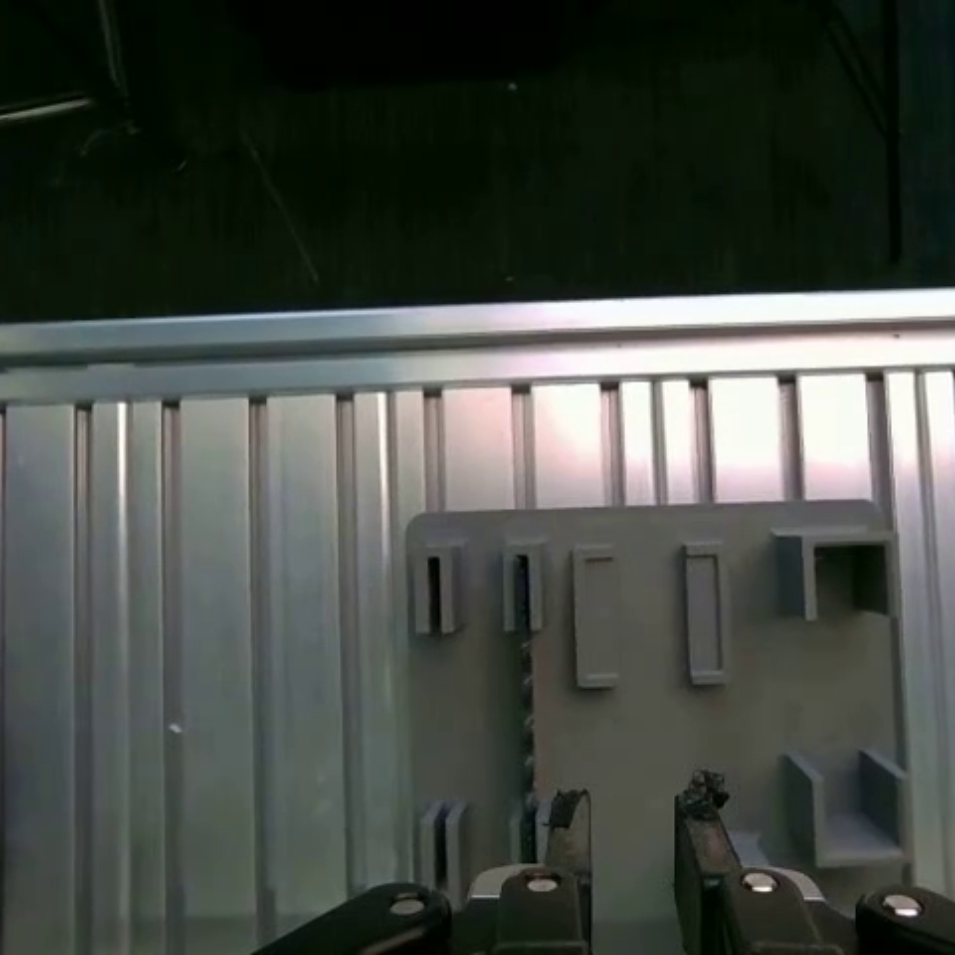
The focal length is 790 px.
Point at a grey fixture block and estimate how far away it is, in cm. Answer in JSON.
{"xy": [844, 834], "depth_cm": 31.4}
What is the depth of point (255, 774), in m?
0.343
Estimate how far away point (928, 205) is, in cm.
119.1
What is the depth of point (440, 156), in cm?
119.8
